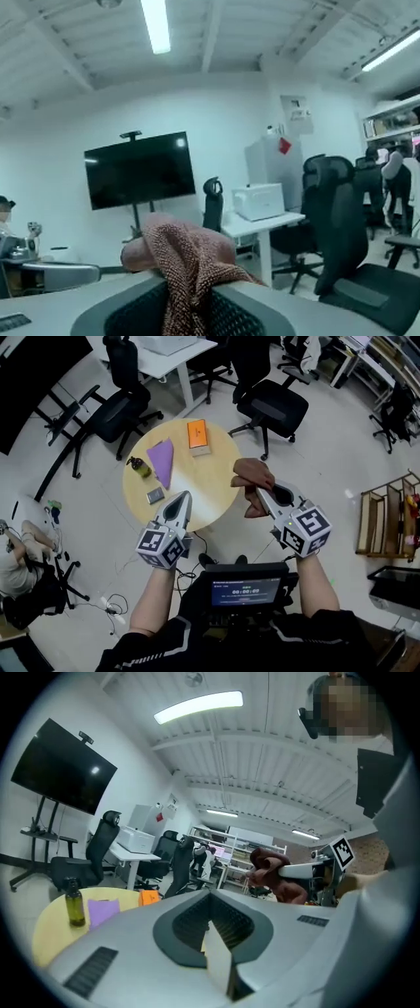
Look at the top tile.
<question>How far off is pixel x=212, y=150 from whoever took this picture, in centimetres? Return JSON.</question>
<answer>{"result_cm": 305.4}</answer>
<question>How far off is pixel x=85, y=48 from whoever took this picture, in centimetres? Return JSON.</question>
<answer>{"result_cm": 203.4}</answer>
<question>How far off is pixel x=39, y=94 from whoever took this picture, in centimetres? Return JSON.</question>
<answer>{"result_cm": 242.9}</answer>
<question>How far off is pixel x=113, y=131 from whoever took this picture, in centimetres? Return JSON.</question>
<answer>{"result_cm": 276.4}</answer>
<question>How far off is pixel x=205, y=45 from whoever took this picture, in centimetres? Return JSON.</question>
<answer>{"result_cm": 266.5}</answer>
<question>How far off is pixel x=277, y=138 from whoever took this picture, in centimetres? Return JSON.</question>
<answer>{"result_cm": 251.1}</answer>
